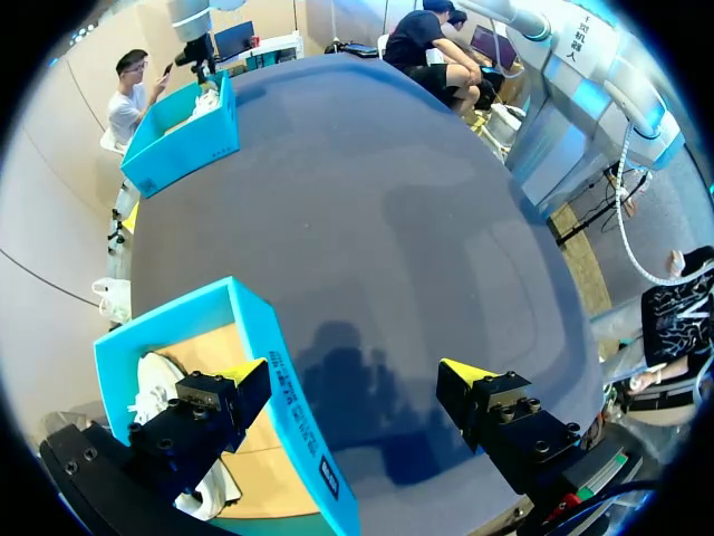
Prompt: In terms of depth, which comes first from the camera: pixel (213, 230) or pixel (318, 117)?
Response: Pixel (213, 230).

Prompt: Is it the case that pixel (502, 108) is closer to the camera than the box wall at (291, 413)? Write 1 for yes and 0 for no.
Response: 0

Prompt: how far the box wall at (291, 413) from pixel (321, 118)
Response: 25.2 inches.

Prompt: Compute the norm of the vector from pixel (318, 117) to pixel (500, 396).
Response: 26.3 inches.

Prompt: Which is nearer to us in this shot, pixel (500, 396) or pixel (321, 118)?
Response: Pixel (500, 396).

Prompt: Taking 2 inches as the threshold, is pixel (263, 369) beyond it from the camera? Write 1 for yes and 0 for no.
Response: 1

